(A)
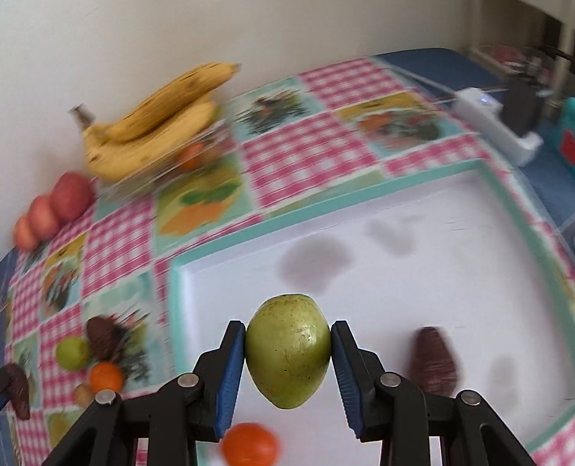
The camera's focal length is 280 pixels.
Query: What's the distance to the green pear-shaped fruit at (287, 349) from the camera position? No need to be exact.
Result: 100 millimetres.
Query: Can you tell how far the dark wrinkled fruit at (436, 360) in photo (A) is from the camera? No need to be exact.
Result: 135 millimetres.
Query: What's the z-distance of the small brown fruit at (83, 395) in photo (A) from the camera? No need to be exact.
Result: 183 millimetres.
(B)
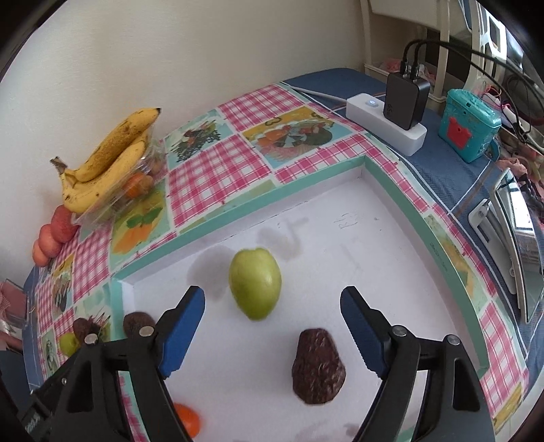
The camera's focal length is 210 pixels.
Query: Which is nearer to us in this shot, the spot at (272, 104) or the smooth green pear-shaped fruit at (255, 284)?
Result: The smooth green pear-shaped fruit at (255, 284).
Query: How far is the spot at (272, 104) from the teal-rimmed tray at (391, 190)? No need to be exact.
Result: 254 millimetres.
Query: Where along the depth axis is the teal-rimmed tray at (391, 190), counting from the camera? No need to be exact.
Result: 160 millimetres.
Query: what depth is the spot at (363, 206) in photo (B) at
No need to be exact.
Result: 181 millimetres.
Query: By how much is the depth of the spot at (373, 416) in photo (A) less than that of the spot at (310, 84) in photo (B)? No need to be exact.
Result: 261 millimetres.
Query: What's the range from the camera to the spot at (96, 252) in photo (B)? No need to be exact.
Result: 239 millimetres.
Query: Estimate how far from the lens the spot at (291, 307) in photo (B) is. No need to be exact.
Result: 156 millimetres.
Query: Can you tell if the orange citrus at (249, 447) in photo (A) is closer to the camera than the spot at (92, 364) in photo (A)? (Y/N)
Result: Y.
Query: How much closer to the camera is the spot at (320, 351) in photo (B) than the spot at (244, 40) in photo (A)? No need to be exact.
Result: 218 millimetres.
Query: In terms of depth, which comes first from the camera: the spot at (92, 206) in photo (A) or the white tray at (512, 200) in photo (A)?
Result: The white tray at (512, 200) in photo (A).
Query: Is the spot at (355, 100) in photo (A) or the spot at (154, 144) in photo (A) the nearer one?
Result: The spot at (154, 144) in photo (A).
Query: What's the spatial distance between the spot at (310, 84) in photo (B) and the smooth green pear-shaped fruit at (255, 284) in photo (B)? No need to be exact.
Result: 383 millimetres.
